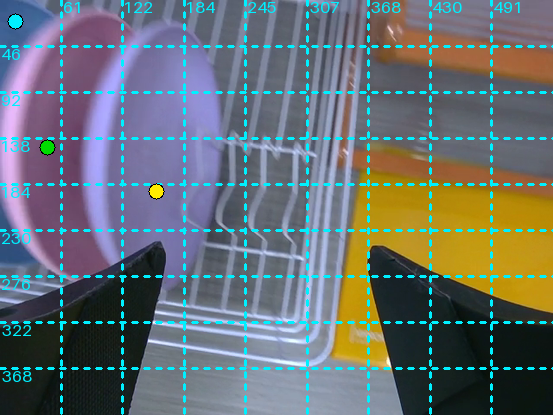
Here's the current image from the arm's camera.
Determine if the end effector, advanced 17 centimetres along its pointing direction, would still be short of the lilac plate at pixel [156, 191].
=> no
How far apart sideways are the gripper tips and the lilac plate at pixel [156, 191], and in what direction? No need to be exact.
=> left: 9 centimetres
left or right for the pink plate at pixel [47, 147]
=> left
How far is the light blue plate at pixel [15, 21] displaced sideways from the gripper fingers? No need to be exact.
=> left: 17 centimetres
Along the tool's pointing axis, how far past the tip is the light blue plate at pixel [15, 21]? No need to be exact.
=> about 17 centimetres
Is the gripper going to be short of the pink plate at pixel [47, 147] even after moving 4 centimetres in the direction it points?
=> yes
